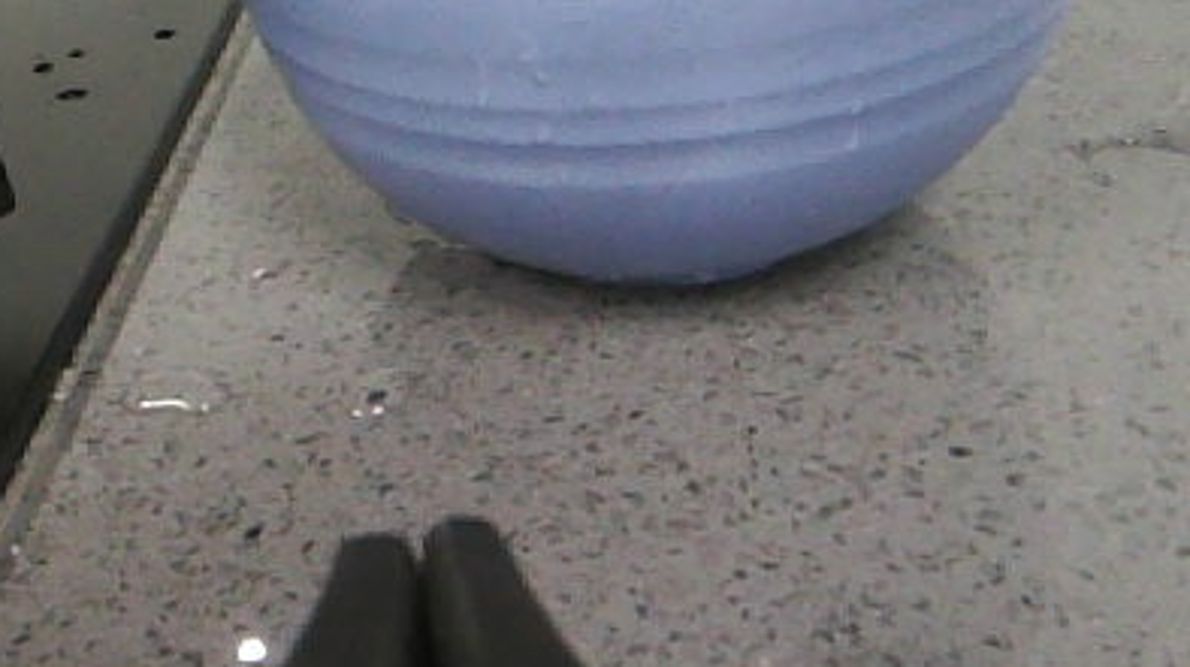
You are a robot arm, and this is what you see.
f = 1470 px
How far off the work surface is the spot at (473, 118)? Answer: 5.2 cm
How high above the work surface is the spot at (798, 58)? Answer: 6.0 cm
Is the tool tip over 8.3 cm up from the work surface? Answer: No
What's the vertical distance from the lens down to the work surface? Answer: 14.4 cm
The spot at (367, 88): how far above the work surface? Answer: 5.5 cm
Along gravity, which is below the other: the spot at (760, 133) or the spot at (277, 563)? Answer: The spot at (277, 563)
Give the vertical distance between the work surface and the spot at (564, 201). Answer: 3.6 cm
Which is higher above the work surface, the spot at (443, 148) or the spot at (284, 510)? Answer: The spot at (443, 148)
